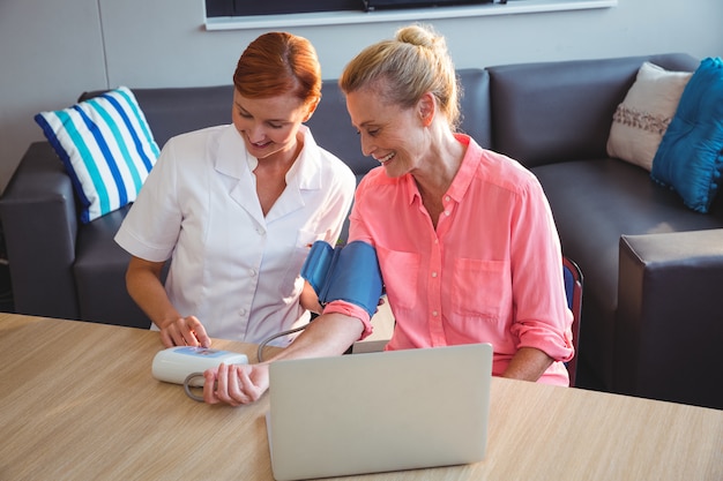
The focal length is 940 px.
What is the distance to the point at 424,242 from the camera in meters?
1.75

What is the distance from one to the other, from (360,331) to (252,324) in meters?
0.42

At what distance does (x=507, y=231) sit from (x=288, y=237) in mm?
466

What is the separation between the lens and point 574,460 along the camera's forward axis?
3.97ft

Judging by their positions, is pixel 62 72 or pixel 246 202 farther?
pixel 62 72

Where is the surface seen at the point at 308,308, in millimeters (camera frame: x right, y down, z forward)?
(-106, 138, 1899)

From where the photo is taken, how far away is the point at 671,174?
2973 millimetres

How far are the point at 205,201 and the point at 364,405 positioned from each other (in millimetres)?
831

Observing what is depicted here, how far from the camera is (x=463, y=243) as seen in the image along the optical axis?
1717mm

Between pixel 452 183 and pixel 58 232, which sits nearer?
pixel 452 183

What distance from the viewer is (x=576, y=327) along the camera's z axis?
72.6 inches

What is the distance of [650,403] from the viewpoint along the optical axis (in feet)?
4.36

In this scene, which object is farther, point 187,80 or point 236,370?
point 187,80

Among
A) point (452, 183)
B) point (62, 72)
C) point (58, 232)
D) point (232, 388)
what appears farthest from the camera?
point (62, 72)

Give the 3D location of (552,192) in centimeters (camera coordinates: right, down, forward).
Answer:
(65, -16, 319)

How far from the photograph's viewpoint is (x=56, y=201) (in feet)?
9.01

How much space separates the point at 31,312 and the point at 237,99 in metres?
1.38

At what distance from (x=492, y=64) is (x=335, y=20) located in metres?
0.65

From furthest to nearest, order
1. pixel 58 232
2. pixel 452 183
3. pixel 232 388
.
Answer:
pixel 58 232 → pixel 452 183 → pixel 232 388

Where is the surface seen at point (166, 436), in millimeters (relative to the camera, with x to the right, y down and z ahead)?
(-269, 271, 1298)

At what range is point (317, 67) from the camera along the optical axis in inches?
71.1

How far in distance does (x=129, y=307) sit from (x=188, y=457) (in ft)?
5.27

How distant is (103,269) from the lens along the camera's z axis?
2.76m
